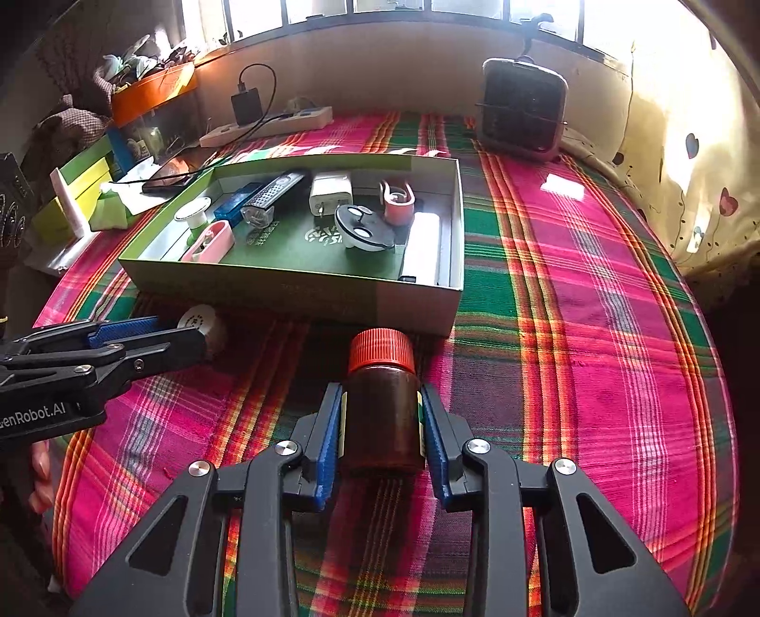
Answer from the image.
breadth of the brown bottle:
3 cm
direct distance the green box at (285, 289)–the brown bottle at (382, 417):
8 cm
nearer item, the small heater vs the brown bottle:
the brown bottle
